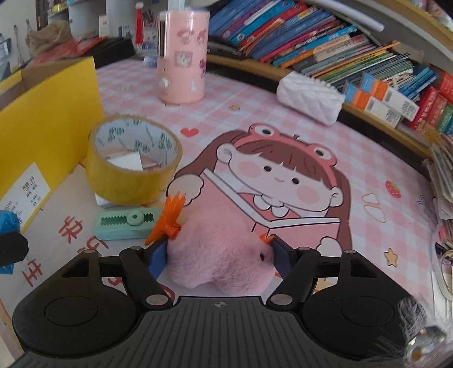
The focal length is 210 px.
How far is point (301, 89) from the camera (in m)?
0.319
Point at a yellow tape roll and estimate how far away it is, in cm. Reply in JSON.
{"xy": [120, 185], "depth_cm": 15.6}
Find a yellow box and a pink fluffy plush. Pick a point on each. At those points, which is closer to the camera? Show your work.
Yellow box: pixel (51, 105), depth: about 15.0 cm
Pink fluffy plush: pixel (214, 248), depth: about 10.9 cm
Depths: 10.9 < 15.0
Closer: pink fluffy plush
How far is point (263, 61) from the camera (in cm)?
45.0
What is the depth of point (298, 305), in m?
0.054
